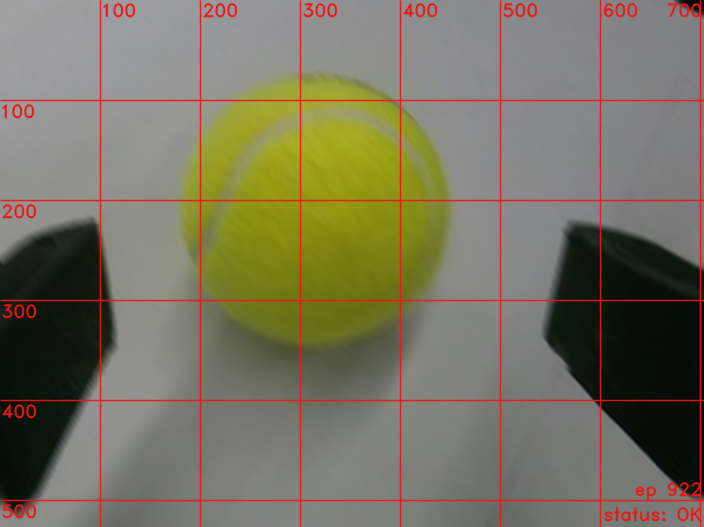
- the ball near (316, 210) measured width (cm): 6.2
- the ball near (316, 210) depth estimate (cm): 10.9
